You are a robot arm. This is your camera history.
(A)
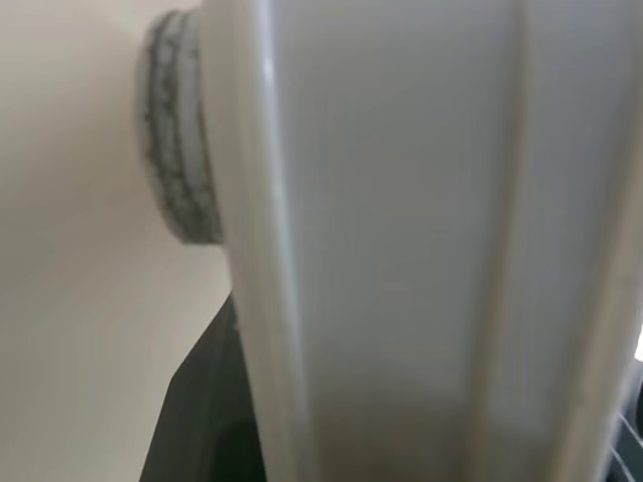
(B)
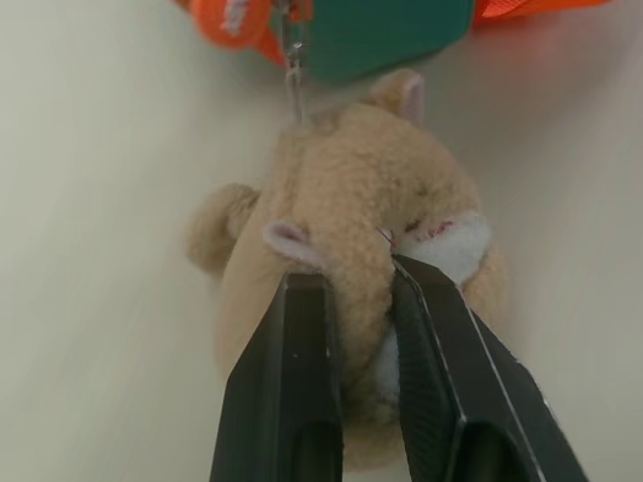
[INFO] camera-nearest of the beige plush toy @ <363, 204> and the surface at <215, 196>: beige plush toy @ <363, 204>
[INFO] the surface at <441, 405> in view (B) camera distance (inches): 2.4
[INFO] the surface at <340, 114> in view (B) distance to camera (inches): 4.1
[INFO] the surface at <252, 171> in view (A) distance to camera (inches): 2.0
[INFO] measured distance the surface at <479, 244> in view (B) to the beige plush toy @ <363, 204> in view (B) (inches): 1.1
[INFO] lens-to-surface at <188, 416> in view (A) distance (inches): 2.4
